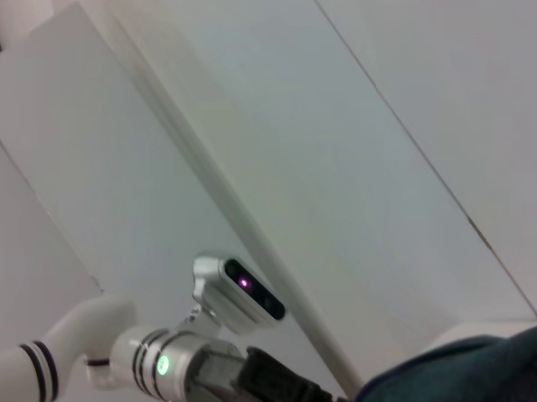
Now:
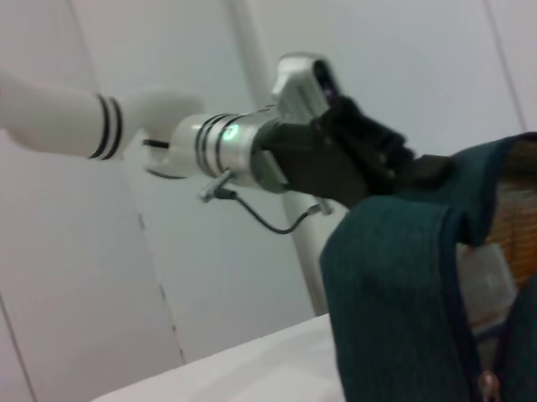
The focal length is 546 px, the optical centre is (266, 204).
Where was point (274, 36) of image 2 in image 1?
[212, 146]
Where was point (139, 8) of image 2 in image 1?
[82, 156]
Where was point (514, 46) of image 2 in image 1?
[417, 135]
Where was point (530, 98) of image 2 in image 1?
[449, 177]
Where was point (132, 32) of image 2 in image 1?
[82, 179]
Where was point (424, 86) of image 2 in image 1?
[355, 176]
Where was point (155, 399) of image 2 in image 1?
out of view
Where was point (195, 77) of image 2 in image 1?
[154, 200]
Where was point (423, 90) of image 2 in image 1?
[356, 180]
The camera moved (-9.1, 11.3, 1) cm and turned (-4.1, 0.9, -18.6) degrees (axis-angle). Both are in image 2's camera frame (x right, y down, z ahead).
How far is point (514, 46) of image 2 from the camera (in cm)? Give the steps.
Same point in image 1: (417, 135)
Lens distortion: small
With the camera's turn undone = (417, 135) rotated by (4.1, -0.9, 18.6) degrees = (430, 147)
Disparity in y = 147 - 46 = 101 px
Pixels from centre = 147 - 204 = -57 px
Depth = (focal length * move down - pixels from centre * move ahead) / disparity = (546 * 11.3 - (-57) * 1) / 101 = (6169.8 - (-57)) / 101 = 6226.8 / 101 = 61.7 cm
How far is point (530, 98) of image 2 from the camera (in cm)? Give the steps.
Same point in image 1: (449, 177)
Lens distortion: small
With the camera's turn undone = (449, 177) rotated by (4.1, -0.9, 18.6) degrees = (445, 197)
Disparity in y = 197 - 98 = 99 px
Pixels from centre = 197 - 204 = -7 px
Depth = (focal length * move down - pixels from centre * move ahead) / disparity = (546 * 11.3 - (-7) * 1) / 99 = (6169.8 - (-7)) / 99 = 6176.8 / 99 = 62.4 cm
